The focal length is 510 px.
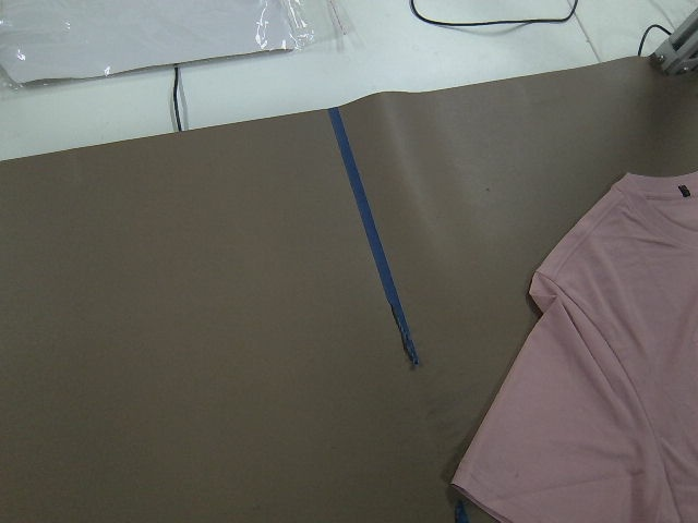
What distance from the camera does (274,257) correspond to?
16.84 inches

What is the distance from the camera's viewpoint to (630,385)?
16.75 inches

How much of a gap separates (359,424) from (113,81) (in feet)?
1.535

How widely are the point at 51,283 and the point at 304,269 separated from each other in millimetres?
199

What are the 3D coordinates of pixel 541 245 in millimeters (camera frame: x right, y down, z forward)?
(174, -17, 461)

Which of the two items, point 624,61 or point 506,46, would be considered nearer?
point 624,61

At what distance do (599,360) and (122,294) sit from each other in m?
0.397

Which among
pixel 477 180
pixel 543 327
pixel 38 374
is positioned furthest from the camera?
pixel 477 180

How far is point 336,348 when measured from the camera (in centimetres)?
40.8

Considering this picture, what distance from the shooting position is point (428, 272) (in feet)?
1.442

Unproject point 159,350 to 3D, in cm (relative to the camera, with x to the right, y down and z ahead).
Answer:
(-14.6, 6.6, 39.2)

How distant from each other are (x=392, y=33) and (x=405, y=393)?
1.547ft

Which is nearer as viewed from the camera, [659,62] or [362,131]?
[362,131]

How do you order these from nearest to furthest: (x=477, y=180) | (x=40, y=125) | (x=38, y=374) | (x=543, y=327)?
(x=38, y=374)
(x=543, y=327)
(x=477, y=180)
(x=40, y=125)

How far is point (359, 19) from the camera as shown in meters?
0.652

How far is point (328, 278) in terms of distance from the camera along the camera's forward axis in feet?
1.401

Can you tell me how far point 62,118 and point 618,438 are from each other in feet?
2.051

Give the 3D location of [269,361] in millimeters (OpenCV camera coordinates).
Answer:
(-63, 76, 399)

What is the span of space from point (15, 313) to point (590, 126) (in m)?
0.545

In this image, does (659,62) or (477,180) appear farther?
(659,62)

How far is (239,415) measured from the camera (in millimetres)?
383

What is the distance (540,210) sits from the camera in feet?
1.553

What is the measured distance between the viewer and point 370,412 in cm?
39.5
